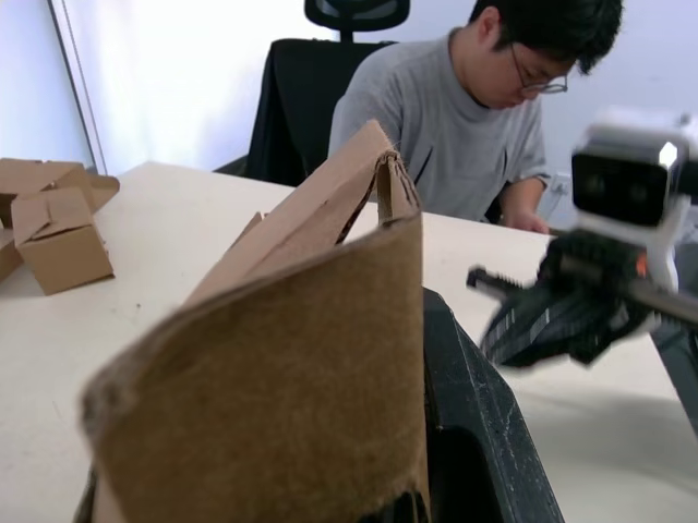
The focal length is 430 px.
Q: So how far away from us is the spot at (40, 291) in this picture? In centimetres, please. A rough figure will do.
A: 45 centimetres
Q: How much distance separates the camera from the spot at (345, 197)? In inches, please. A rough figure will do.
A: 3 inches
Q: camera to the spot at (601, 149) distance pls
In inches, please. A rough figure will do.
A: 7 inches
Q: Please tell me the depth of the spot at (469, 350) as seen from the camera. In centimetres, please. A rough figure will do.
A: 7 centimetres
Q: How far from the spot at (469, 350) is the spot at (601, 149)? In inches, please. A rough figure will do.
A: 6 inches
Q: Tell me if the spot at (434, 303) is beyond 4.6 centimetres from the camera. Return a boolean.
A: true
